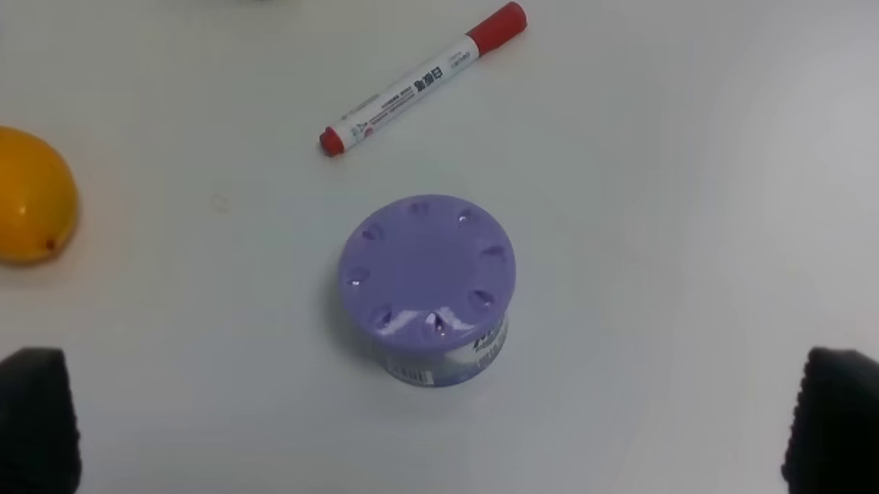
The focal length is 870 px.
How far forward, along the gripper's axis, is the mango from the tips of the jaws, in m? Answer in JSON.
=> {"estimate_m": 0.288}
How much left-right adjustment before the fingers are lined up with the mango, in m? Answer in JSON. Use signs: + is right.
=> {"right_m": -0.192}
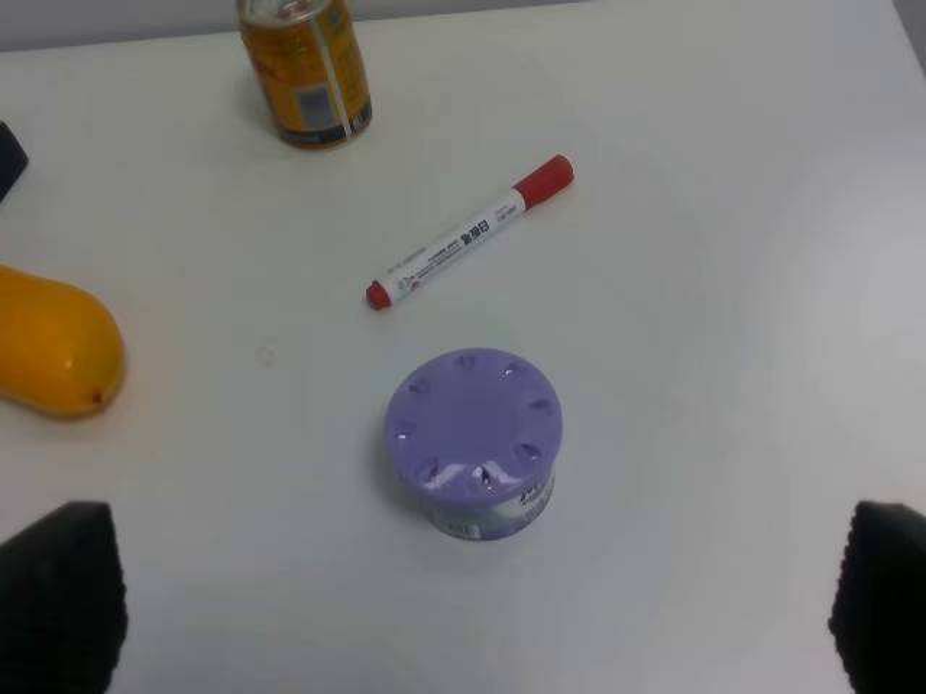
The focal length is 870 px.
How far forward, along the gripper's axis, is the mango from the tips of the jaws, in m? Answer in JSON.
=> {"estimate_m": 0.288}
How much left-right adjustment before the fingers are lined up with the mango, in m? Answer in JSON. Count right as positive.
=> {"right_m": -0.192}
